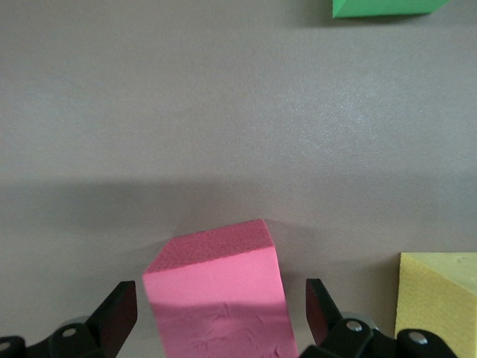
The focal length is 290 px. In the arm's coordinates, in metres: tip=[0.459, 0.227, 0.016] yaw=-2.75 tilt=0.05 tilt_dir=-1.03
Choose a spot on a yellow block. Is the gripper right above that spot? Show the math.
Yellow block: pixel (436, 299)
Going straight down, the gripper lands at: (221, 285)
Error right in the picture ≈ 0.117 m
Error up in the picture ≈ -0.006 m
Picture right, in the arm's axes = (cos(yaw), sin(yaw)) = (cos(-2.75), sin(-2.75)) = (-0.924, -0.382)
Picture up, in the arm's axes = (-sin(yaw), cos(yaw)) = (0.382, -0.924)
Move = error right × picture right + error up × picture up = 0.117 × (-0.924, -0.382) + (-0.006) × (0.382, -0.924) = (-0.110, -0.039) m
Target = tip + move = (0.459, 0.227) + (-0.110, -0.039) = (0.349, 0.188) m
Distance to move = √((-0.110)² + (-0.039)²) = 0.117 m
Lined up (within 0.02 m)? 0.117 ≥ 0.02, so no
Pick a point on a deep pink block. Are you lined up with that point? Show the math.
Deep pink block: pixel (217, 299)
Going straight down, the gripper lands at: (221, 285)
Error right in the picture ≈ 0.001 m
Error up in the picture ≈ 0.010 m (as if seen from straight overhead; perspective puts the point's pixel below the landing spot)
Picture right, in the arm's axes = (cos(yaw), sin(yaw)) = (cos(-2.75), sin(-2.75)) = (-0.924, -0.382)
Picture up, in the arm's axes = (-sin(yaw), cos(yaw)) = (0.382, -0.924)
Move = error right × picture right + error up × picture up = 0.001 × (-0.924, -0.382) + 0.010 × (0.382, -0.924) = (0.003, -0.010) m
Target = tip + move = (0.459, 0.227) + (0.003, -0.010) = (0.462, 0.217) m
Distance to move = √(0.003² + (-0.010)²) = 0.010 m
Lined up (within 0.02 m)? 0.010 < 0.02, so yes
